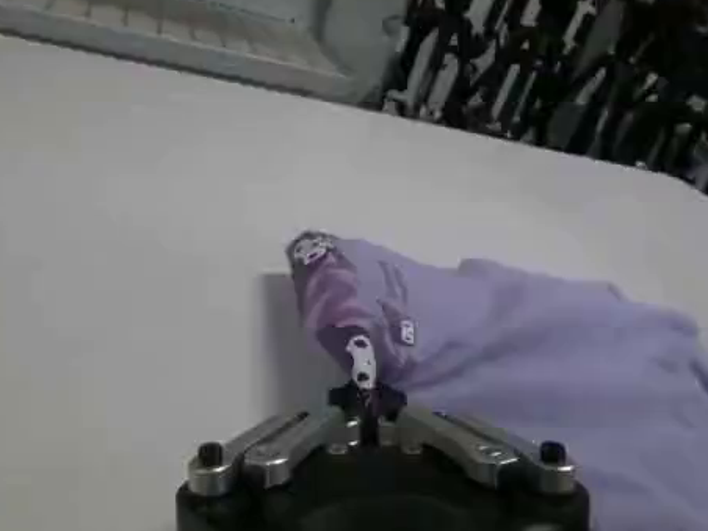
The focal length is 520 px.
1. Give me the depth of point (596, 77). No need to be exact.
Maybe 151 centimetres.
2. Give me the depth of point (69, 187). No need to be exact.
Maybe 32 centimetres.
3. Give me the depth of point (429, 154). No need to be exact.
Maybe 59 centimetres.
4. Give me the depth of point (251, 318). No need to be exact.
Maybe 27 centimetres.
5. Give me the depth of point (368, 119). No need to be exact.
Maybe 63 centimetres.
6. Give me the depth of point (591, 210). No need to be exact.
Maybe 60 centimetres.
